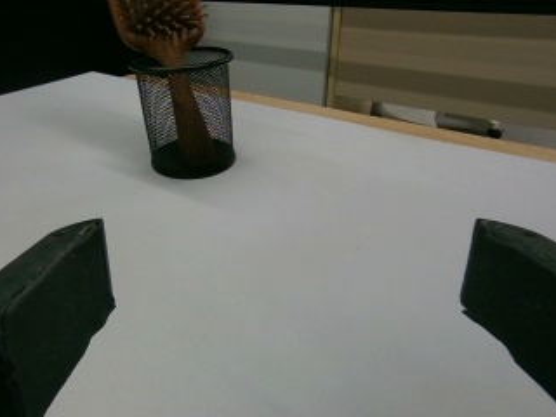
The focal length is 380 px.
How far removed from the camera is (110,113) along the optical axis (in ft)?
1.593

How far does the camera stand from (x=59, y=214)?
286mm

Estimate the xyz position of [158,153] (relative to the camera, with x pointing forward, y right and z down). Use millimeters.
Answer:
(334, -107, -49)

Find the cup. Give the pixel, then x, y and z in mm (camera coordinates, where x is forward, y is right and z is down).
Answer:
[183,108], at (309, -79, -83)

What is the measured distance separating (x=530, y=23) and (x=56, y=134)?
4.277 feet

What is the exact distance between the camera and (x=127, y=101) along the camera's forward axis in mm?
528

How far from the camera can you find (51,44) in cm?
96.7

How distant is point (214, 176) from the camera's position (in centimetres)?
34.4

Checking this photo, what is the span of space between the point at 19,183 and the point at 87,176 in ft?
0.195

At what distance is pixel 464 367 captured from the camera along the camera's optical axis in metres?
0.188

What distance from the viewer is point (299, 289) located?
228mm

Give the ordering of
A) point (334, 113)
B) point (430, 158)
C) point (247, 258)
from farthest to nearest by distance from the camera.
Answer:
point (334, 113) > point (430, 158) > point (247, 258)

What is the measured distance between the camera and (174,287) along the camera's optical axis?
0.225m

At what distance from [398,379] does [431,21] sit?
135.9cm

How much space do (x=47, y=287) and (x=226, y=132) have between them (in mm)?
296

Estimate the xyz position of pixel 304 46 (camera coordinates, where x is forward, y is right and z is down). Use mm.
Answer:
(1489, 104, -638)

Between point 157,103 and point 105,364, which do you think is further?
point 157,103

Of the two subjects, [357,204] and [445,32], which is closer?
[357,204]
